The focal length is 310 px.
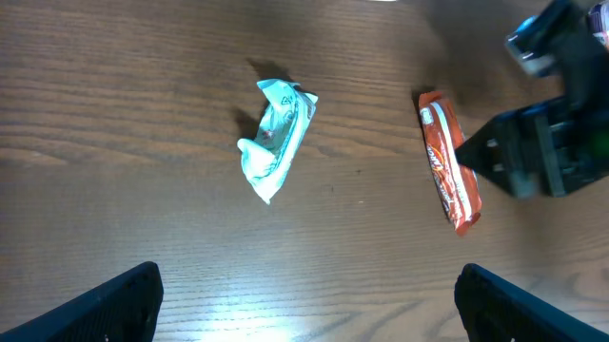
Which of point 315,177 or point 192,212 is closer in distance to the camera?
point 192,212

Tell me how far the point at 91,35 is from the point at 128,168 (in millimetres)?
129

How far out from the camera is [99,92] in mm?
289

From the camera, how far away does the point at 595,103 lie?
0.204 meters

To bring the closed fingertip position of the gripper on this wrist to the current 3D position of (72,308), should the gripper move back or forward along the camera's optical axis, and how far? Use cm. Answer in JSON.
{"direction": "back", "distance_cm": 2.9}

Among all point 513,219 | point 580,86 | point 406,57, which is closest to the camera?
point 580,86

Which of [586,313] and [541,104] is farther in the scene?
[586,313]

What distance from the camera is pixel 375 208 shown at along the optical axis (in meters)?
0.364

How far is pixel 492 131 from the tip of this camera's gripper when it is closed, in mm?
217

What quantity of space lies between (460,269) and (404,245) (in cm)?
8.9

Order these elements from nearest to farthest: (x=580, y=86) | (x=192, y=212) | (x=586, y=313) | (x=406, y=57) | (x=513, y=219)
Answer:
(x=580, y=86), (x=192, y=212), (x=406, y=57), (x=513, y=219), (x=586, y=313)

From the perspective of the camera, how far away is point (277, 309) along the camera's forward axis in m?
0.331

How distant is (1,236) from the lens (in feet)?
0.877

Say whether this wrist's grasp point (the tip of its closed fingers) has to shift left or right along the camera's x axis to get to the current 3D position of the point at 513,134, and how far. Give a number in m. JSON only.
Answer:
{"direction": "right", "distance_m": 0.155}

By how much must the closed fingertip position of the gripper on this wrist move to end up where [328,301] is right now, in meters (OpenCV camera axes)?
(0.025, 0.113, 0.252)

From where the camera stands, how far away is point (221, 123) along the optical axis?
31.9 centimetres

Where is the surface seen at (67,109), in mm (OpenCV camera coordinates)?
(-221, -57, 282)

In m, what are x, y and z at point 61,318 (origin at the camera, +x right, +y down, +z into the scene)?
(-0.050, 0.030, 0.062)

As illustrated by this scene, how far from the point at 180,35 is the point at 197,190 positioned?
0.515ft

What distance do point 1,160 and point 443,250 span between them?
0.470 meters

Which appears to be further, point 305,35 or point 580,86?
point 305,35

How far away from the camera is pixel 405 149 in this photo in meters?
0.377

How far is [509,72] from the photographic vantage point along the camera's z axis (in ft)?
1.388

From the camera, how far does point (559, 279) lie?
0.442 m

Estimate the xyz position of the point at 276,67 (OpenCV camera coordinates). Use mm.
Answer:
(-33, -113, 335)

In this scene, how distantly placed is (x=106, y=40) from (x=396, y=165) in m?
0.331

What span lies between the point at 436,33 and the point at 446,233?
0.836 ft
